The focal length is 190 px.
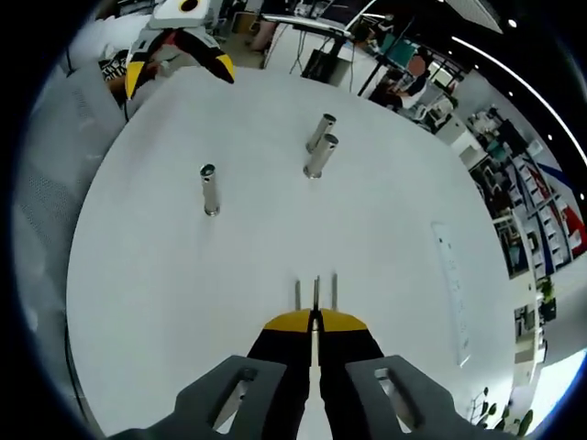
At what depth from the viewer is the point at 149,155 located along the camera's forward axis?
0.187 metres

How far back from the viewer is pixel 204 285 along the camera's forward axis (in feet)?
0.512

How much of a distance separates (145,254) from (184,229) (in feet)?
0.171

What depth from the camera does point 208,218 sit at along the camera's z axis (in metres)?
0.186

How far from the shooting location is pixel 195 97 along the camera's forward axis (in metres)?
0.266

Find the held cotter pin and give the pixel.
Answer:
(316,291)

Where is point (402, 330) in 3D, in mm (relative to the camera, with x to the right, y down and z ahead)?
(123, 137, 202)

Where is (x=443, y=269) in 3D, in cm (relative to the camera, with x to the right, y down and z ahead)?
(24.7, 8.1, 28.2)

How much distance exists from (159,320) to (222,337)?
0.208ft

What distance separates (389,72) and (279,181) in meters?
2.335

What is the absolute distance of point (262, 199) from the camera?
0.219 meters

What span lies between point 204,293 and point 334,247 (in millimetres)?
149

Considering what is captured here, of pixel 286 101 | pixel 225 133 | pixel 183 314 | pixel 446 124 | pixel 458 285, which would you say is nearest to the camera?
pixel 183 314

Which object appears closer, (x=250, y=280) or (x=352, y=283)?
(x=250, y=280)

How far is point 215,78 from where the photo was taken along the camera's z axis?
1.041ft

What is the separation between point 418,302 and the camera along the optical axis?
0.230 meters

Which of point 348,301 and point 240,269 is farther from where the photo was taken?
point 348,301

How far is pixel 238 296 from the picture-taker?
16.3cm
